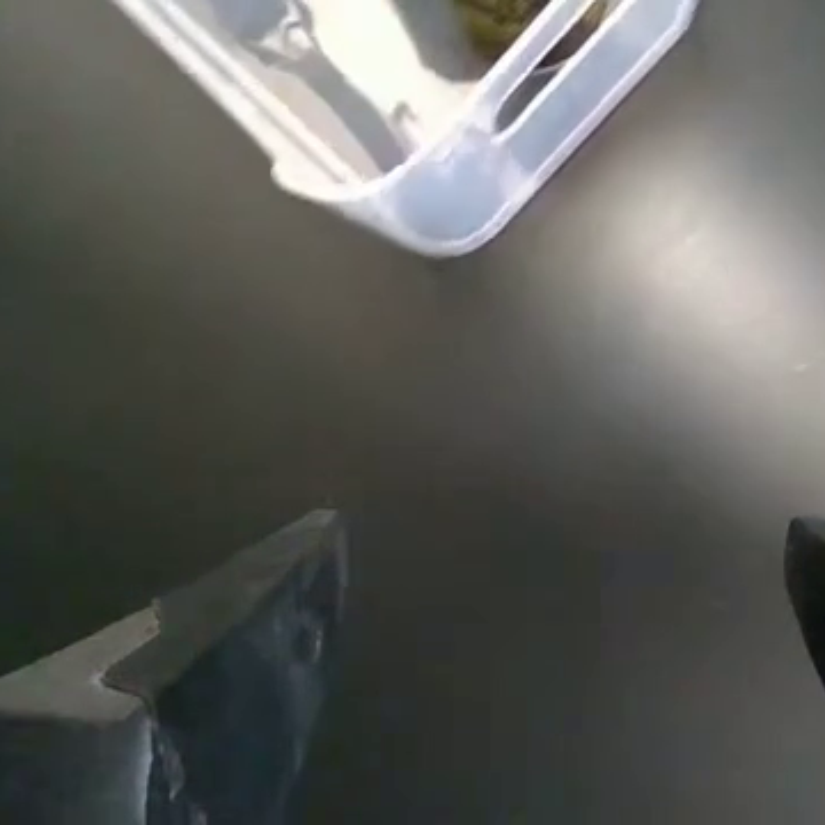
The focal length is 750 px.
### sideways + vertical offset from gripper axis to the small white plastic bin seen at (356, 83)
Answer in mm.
58 mm to the left, 73 mm up

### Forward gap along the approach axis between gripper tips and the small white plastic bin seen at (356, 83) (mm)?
171 mm

